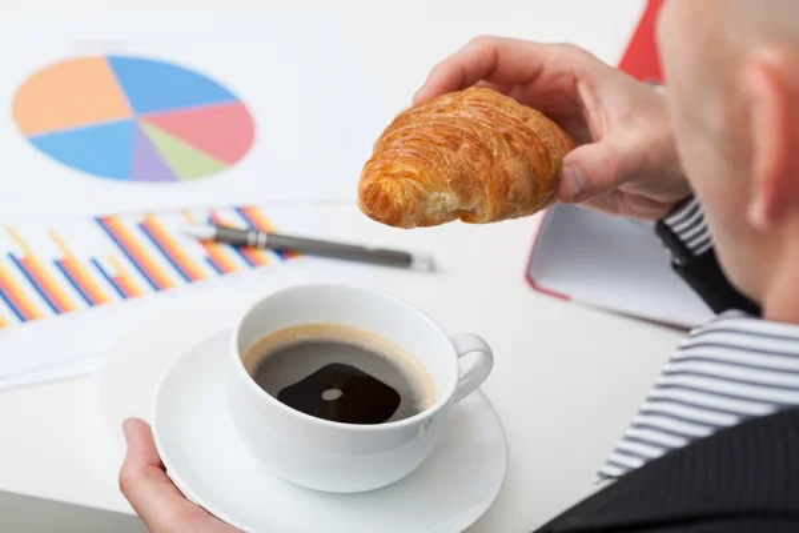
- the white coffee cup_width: 3.5 inches
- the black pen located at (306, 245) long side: 5.2 inches
